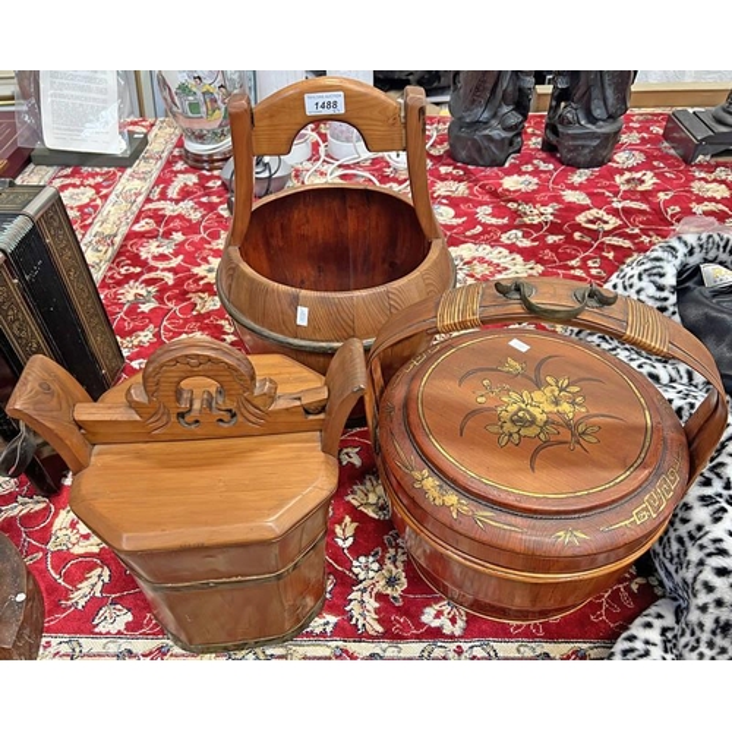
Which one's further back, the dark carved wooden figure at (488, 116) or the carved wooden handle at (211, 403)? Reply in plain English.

The dark carved wooden figure sits farther back.

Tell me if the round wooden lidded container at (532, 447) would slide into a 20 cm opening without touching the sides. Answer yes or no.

no

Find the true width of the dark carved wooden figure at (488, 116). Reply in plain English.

Something like 14.2 cm.

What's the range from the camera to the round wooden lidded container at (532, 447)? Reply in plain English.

Maybe 92.7 cm.

